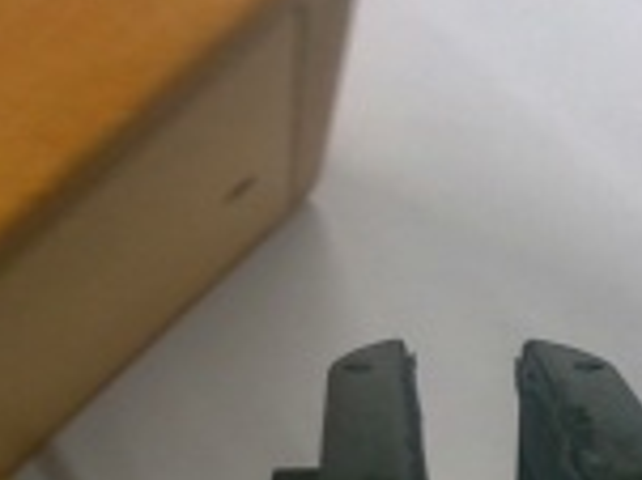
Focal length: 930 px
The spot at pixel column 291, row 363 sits 18.9cm from the camera.
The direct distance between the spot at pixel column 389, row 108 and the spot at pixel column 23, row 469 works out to 11.0cm.
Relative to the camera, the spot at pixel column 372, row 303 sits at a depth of 19.1cm.
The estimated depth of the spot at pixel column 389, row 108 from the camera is 21.0cm.
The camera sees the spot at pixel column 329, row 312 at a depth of 19.2cm.
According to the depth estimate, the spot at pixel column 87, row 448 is 19.0cm from the camera.
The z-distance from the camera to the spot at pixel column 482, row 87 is 20.7cm.
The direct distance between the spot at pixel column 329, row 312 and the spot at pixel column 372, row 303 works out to 0.9cm.
